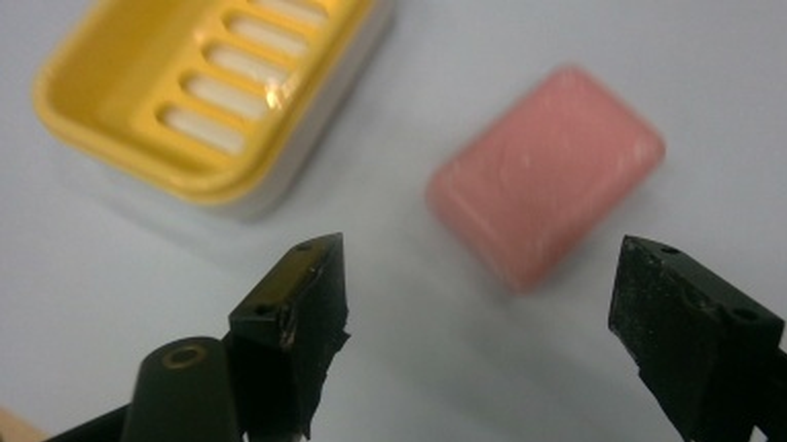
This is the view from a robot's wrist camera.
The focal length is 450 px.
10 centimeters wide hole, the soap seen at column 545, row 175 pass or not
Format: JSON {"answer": true}
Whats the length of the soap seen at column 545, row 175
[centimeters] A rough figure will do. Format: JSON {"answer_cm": 8}
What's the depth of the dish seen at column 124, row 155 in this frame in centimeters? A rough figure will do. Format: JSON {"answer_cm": 15}
